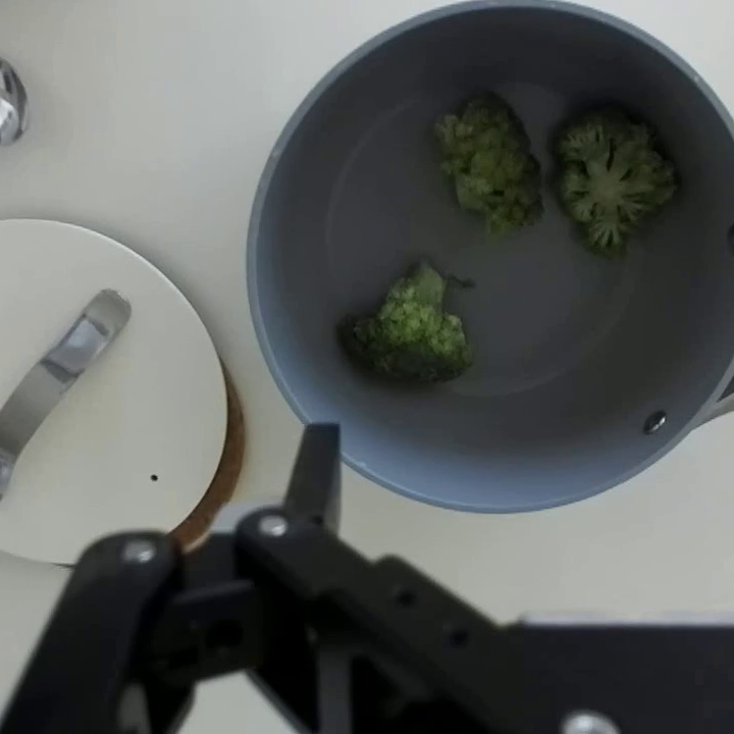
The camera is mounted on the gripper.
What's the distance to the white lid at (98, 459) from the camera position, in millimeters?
424
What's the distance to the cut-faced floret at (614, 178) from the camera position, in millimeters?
354
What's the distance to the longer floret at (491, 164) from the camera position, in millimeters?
339
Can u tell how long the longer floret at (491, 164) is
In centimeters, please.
6.3
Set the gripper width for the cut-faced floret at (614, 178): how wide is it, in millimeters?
50
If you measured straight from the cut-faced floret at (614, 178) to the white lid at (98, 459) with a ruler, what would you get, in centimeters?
31.5
